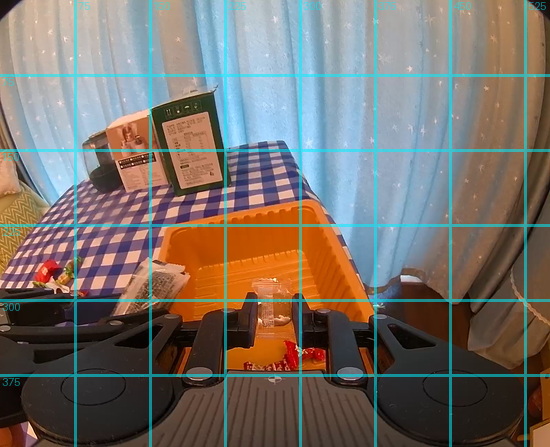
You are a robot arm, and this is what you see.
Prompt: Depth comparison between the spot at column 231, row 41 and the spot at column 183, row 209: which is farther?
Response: spot at column 231, row 41

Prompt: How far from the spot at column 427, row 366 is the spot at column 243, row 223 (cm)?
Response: 30.9

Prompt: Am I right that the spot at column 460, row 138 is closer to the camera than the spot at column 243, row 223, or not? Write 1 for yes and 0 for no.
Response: 0

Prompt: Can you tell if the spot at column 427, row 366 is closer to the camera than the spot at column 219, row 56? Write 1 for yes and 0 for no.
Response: 1

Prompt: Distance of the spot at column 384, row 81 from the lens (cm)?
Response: 57.6

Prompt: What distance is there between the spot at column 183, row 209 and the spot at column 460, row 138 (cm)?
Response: 87.6

